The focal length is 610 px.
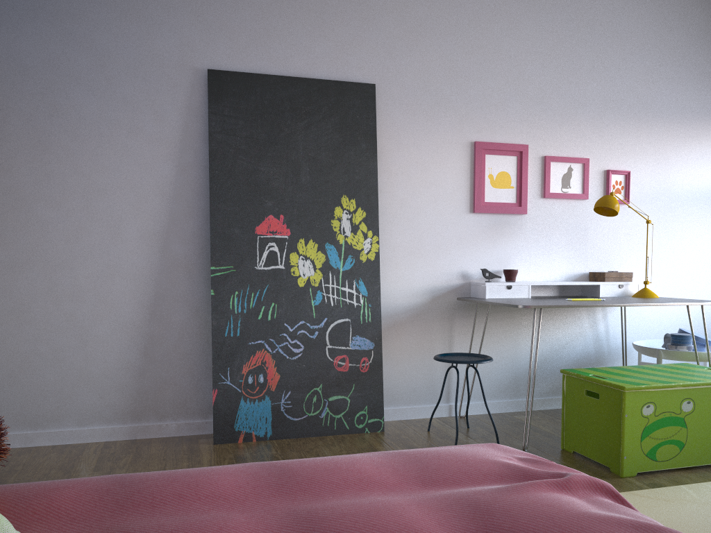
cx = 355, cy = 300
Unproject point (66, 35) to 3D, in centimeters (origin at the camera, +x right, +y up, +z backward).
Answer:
(-148, 136, -316)

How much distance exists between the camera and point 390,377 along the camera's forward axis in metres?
3.76

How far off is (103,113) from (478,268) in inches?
91.9

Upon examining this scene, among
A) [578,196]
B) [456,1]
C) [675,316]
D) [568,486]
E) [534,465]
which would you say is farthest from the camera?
[675,316]

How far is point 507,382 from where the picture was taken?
13.1ft

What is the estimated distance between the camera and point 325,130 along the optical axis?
3500 millimetres

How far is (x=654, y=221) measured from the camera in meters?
4.24

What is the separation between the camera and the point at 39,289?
3.19 metres

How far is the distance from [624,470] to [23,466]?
9.10 feet

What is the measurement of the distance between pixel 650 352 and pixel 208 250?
268 centimetres

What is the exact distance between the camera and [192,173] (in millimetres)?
3369

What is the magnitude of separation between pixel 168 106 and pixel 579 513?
2.95m

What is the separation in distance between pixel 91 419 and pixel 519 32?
3427 mm

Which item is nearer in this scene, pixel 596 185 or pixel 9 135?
pixel 9 135

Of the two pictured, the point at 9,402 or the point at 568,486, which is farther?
the point at 9,402

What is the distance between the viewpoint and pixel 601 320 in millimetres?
4168

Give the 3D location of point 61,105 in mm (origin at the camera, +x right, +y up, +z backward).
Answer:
(-1515, 1003, -3168)

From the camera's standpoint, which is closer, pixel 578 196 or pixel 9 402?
pixel 9 402

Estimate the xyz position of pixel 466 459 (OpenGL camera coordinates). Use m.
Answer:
(0.28, -0.40, -1.54)

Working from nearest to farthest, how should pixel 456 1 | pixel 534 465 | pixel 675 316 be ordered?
pixel 534 465 < pixel 456 1 < pixel 675 316

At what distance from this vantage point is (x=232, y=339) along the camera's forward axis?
331 cm

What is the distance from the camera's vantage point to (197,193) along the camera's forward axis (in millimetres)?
3382

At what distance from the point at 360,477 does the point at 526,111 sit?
3166 millimetres
